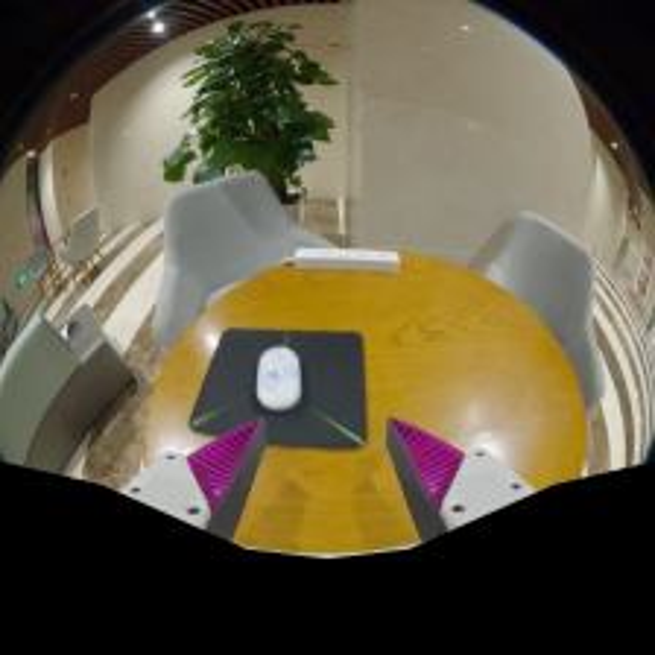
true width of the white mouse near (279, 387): 6 cm
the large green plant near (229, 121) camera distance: 94 cm
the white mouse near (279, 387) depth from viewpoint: 32 cm
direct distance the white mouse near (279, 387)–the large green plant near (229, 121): 141 cm
